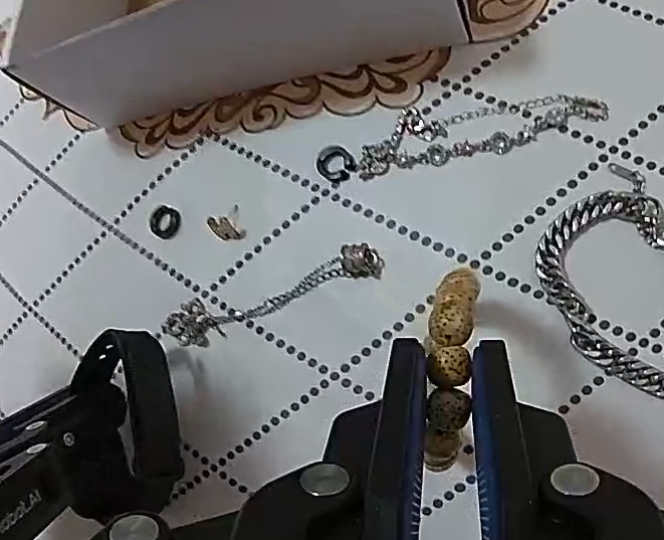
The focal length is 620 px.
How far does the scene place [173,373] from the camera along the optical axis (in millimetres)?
246

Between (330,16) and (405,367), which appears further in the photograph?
(330,16)

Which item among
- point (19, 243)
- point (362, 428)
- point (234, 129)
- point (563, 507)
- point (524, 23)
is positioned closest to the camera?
point (563, 507)

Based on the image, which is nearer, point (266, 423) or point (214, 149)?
point (266, 423)

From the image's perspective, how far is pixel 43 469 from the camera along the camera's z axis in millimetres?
164

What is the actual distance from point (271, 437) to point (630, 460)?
12.7 centimetres

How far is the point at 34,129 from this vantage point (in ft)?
1.008

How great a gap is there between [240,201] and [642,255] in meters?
0.154

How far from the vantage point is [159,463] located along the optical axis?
216mm

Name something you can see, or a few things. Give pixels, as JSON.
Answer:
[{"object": "thin pendant chain", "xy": [281, 297]}, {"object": "silver necklace", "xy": [482, 136]}, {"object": "silver chain bracelet", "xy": [638, 297]}, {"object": "tan beaded bracelet", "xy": [454, 322]}]

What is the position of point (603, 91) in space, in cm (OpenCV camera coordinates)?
(9.7, -6.4, 20.2)

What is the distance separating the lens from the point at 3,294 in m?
0.294

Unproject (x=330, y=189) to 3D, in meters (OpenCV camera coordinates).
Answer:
(-0.001, -0.030, 0.234)

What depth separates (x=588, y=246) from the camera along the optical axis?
0.195 meters

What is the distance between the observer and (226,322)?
9.46 inches

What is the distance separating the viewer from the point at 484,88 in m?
0.219

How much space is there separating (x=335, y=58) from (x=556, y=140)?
91 mm

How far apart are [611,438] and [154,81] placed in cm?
22.0
